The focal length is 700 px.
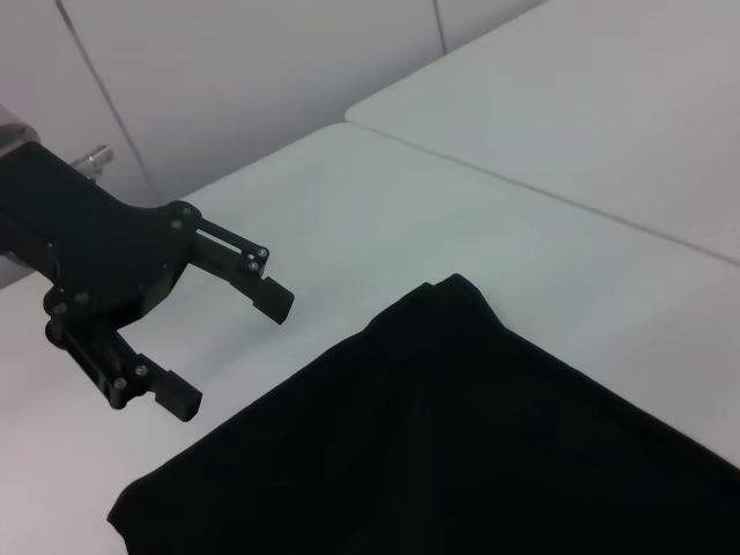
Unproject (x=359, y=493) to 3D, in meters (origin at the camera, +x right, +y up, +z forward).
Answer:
(-0.009, -0.108, 0.355)

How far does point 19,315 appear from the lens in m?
0.651

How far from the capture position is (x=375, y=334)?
0.458 meters

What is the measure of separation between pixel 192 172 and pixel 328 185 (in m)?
0.221

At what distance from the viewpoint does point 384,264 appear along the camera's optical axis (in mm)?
544

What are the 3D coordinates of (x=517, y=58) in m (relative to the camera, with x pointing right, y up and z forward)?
(0.162, 0.256, 0.814)

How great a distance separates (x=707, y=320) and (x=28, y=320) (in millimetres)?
552

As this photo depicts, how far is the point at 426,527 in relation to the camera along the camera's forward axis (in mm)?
333

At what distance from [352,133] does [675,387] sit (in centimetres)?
50.1

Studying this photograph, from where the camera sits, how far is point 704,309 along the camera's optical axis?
406mm

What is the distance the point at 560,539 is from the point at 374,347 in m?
0.174

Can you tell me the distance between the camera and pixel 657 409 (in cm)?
35.8

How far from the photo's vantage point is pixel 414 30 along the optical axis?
35.04 inches

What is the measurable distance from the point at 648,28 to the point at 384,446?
0.607 metres

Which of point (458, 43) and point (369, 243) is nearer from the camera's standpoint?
point (369, 243)

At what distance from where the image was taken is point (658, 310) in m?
0.416

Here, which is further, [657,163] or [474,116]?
[474,116]

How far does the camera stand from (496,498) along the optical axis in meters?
0.336

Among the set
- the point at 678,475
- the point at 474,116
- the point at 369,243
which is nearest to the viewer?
the point at 678,475

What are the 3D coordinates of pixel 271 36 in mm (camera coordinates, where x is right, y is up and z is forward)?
(-121, 279, 806)

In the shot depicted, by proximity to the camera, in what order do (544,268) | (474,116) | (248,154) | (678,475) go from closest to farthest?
(678,475)
(544,268)
(474,116)
(248,154)

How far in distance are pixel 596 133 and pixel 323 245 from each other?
25.6cm

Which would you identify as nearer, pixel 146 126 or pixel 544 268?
pixel 544 268
